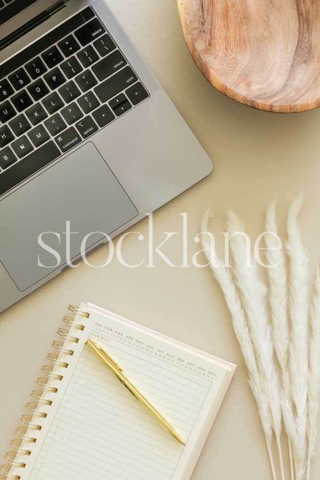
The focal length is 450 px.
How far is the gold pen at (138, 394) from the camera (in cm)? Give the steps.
Opposite edges: (87, 339), (185, 443)
Physical size across the line of sight ≈ 19.2 cm
Size in pixels = √((185 − 87)² + (443 − 339)²) = 143 px
Depth = focal length × physical size ÷ size in pixels = 450 × 19.2 ÷ 143 = 60.4 cm
